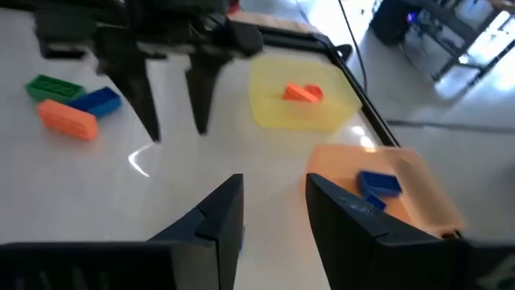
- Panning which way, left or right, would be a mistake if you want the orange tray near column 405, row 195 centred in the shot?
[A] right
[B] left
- B
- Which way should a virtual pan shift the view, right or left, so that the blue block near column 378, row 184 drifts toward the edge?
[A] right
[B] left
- B
